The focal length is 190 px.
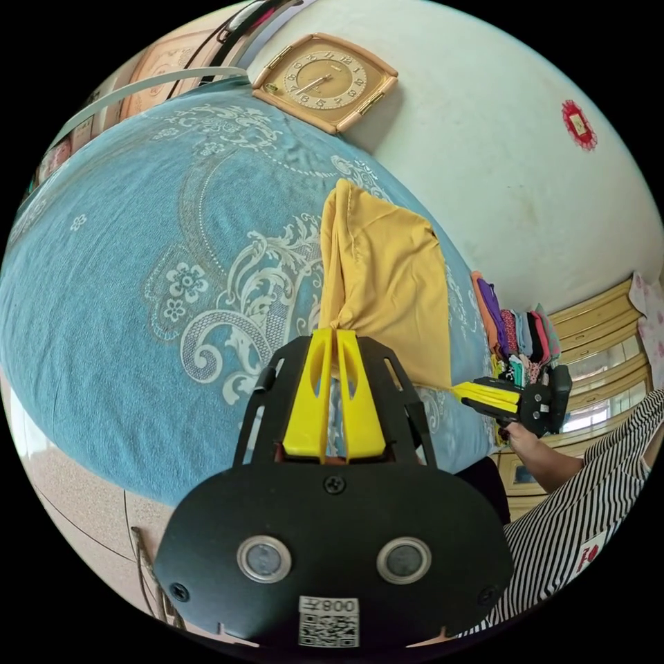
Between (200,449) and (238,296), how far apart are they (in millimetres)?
153

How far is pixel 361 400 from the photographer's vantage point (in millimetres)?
78

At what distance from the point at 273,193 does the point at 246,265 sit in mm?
161

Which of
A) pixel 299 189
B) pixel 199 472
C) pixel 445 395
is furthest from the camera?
pixel 445 395

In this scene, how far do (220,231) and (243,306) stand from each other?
0.10m

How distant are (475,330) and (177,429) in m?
0.97

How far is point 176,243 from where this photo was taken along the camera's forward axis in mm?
153

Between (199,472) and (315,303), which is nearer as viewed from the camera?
(199,472)

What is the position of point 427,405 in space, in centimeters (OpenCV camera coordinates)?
(18.6, 13.6, 34.2)

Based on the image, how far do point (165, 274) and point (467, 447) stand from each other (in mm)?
724

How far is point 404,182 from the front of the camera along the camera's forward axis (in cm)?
70.7

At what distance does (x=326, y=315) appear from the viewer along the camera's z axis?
0.780 feet

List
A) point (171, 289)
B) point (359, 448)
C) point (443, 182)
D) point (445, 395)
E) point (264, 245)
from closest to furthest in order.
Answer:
point (359, 448) < point (171, 289) < point (264, 245) < point (445, 395) < point (443, 182)

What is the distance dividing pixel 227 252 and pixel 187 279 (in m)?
0.06

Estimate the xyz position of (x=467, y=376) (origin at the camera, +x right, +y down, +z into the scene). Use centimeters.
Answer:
(43.0, 12.7, 52.4)

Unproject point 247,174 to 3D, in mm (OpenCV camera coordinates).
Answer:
(-142, -267, 233)

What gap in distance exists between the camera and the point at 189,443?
0.12 metres

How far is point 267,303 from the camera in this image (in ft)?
0.67

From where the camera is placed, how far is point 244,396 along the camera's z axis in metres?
0.16

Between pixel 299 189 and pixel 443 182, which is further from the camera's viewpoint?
pixel 443 182

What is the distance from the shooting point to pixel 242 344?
0.578 feet

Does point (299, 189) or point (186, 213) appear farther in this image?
point (299, 189)

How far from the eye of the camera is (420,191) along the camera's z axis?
0.73m
